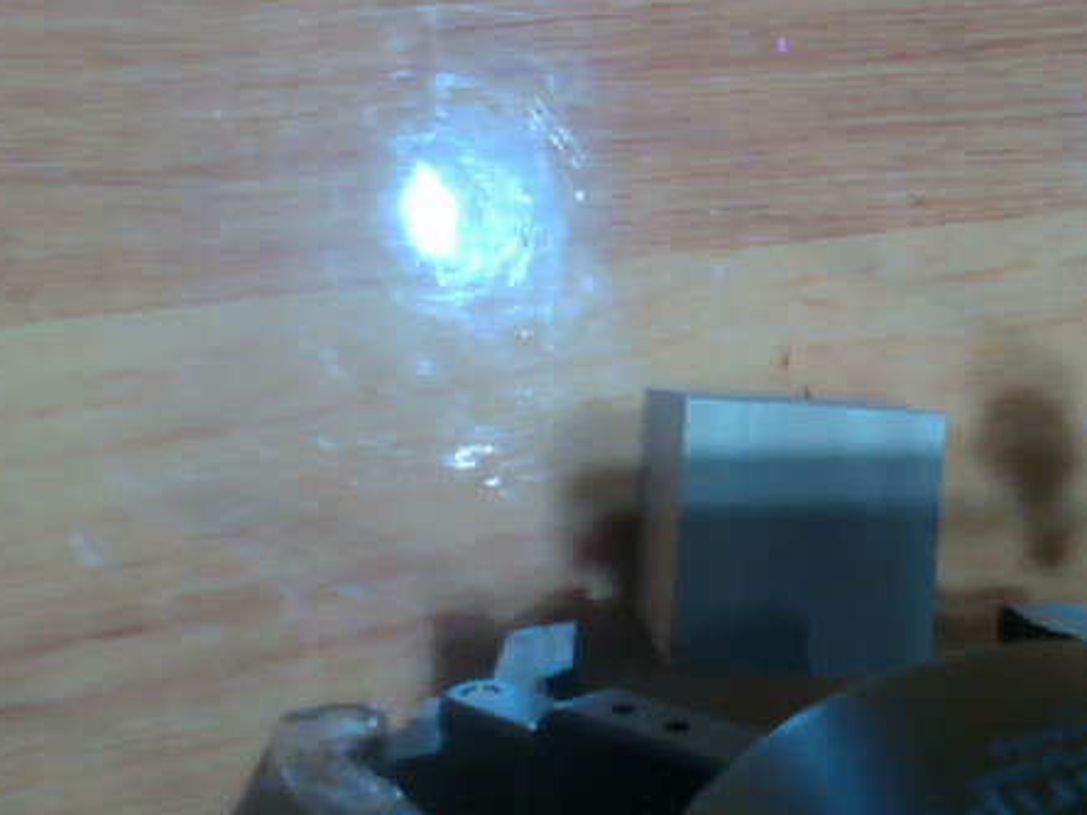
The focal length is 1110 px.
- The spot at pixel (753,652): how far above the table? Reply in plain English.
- Measured up from the table, the spot at pixel (753,652) is at 6 cm.
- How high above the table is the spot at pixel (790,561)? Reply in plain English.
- Relative to the table, the height of the spot at pixel (790,561) is 6 cm.
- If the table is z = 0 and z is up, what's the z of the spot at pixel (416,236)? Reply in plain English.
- Relative to the table, the height of the spot at pixel (416,236) is 0 cm.
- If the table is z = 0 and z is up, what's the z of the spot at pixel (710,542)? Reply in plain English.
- The spot at pixel (710,542) is 6 cm above the table.
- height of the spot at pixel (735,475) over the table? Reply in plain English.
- The spot at pixel (735,475) is 6 cm above the table.
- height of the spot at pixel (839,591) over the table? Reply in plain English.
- The spot at pixel (839,591) is 6 cm above the table.
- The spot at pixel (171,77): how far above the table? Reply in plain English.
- The spot at pixel (171,77) is 0 cm above the table.
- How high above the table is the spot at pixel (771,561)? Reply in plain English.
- Relative to the table, the height of the spot at pixel (771,561) is 6 cm.
